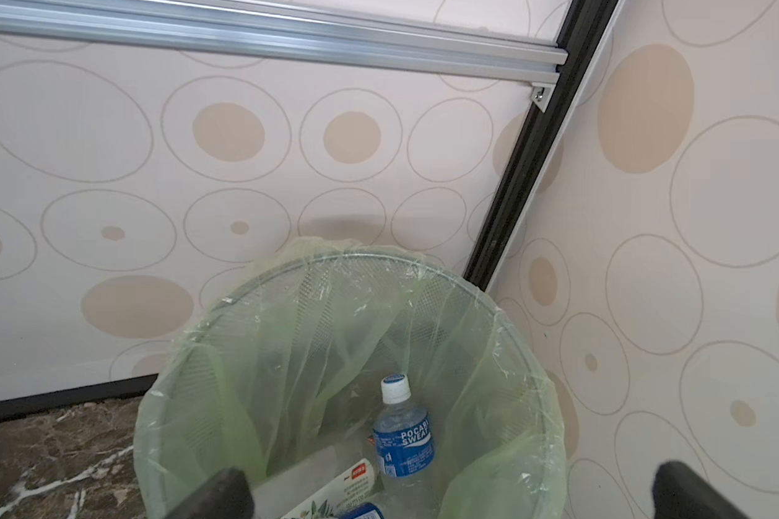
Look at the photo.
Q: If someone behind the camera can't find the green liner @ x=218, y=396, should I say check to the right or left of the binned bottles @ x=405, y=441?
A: left
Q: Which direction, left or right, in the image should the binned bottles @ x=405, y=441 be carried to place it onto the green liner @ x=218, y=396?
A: left
